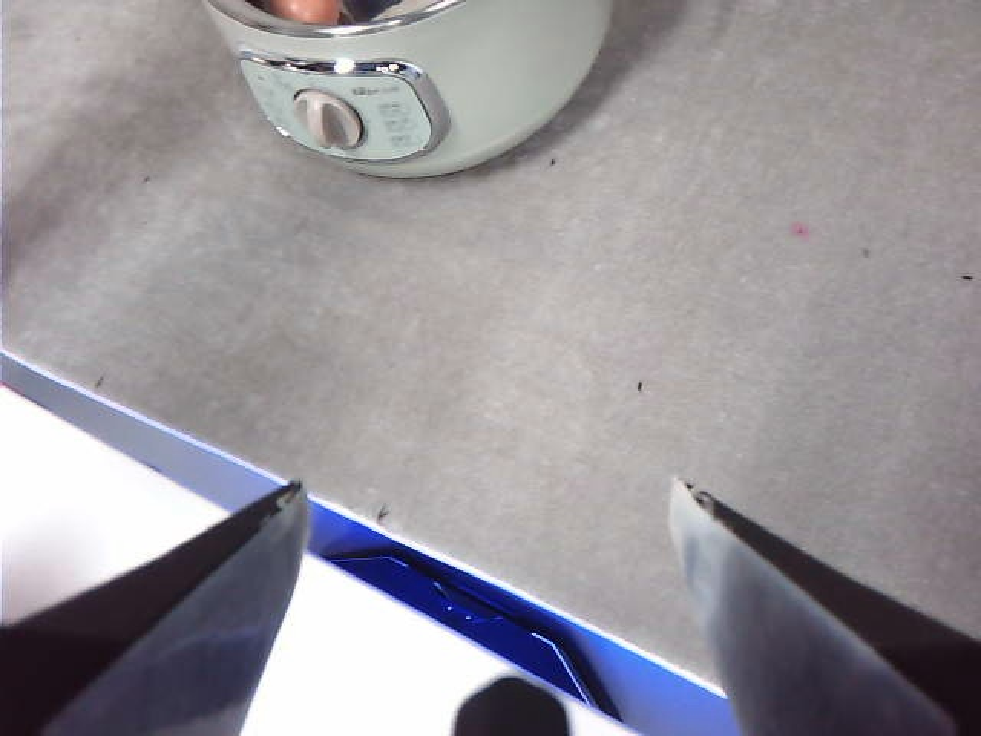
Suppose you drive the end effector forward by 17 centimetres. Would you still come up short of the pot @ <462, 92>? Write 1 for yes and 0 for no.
1
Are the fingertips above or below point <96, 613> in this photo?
In the photo, the fingertips are above point <96, 613>.
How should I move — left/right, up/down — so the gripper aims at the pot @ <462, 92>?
Just 2 centimetres left and 7 centimetres up.
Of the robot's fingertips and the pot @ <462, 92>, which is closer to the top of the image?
The pot @ <462, 92> is nearer the top of the image than the robot's fingertips.
